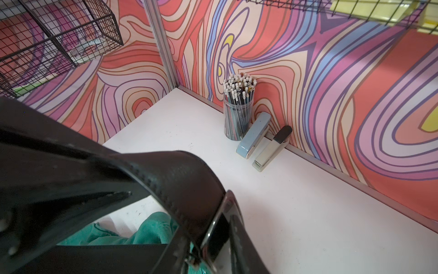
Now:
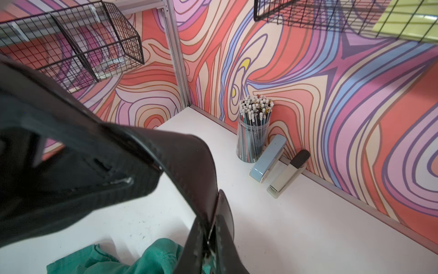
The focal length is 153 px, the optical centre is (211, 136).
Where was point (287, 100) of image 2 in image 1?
[270, 77]
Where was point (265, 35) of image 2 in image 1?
[247, 8]
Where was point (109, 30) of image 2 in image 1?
[81, 7]
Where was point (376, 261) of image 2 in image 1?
[343, 218]
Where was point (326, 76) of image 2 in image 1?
[306, 51]
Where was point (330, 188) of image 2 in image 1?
[310, 159]
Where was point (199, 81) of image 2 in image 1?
[185, 60]
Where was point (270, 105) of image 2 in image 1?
[253, 83]
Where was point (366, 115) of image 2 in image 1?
[342, 90]
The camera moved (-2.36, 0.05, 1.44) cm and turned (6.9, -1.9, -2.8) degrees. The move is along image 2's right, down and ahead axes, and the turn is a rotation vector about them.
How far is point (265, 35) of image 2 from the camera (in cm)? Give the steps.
Same point in image 1: (247, 8)
Lens distortion: small, but non-square pixels can throw off triangulation
Depth by eye ≈ 37.8 cm
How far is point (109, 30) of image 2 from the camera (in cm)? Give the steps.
Same point in image 1: (81, 7)
Lens distortion: small, but non-square pixels can throw off triangulation
Depth by eye ≈ 42.6 cm
